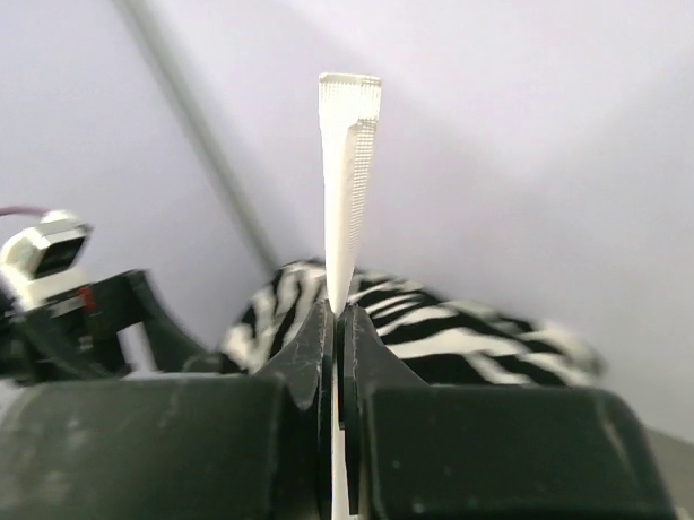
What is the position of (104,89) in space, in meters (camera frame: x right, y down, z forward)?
(-0.415, -0.291, 0.756)

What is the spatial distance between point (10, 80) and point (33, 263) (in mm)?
501

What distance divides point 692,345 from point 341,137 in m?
0.582

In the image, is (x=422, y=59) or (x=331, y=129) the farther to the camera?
(x=422, y=59)

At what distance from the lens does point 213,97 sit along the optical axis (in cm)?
81.8

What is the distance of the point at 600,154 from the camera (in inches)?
17.38

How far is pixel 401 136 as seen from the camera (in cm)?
59.6

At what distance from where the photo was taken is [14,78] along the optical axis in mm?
668

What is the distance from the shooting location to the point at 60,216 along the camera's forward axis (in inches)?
14.30

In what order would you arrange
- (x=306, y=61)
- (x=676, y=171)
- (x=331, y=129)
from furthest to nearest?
(x=306, y=61), (x=676, y=171), (x=331, y=129)

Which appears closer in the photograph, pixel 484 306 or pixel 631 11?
pixel 631 11

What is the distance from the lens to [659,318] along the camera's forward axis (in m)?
0.510

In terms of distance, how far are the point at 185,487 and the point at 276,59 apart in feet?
2.307

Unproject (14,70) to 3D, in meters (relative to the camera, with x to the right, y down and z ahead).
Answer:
(-0.501, -0.285, 0.666)

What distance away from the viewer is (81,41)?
2.359 feet

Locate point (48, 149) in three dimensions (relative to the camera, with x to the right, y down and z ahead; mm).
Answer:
(-485, -179, 717)

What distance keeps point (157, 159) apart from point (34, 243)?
557 millimetres

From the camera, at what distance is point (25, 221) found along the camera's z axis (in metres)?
0.715

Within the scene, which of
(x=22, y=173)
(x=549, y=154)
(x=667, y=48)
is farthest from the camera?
(x=22, y=173)

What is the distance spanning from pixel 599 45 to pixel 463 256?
1.092 ft

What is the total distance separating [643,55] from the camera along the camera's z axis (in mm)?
370

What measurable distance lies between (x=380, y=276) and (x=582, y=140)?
0.444 meters
